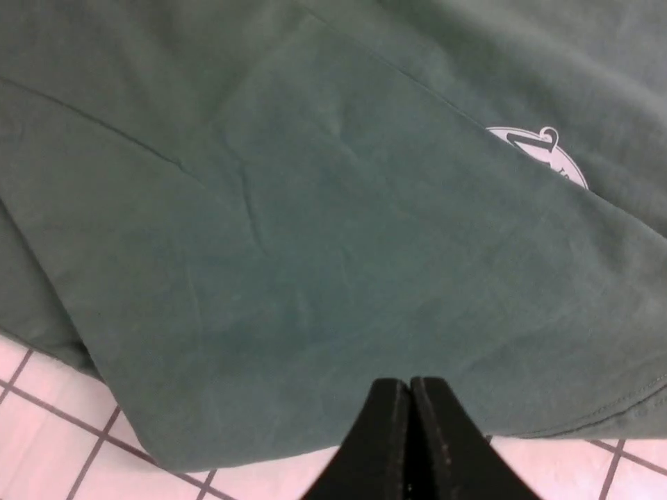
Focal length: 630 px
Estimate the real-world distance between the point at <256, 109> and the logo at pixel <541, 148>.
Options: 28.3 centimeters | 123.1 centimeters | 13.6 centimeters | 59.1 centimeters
13.6 centimeters
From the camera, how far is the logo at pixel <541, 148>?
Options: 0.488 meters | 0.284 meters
0.284 meters
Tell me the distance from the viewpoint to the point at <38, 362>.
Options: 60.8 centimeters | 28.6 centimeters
28.6 centimeters
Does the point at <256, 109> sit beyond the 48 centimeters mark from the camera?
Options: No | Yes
No
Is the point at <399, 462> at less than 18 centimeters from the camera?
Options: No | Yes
Yes
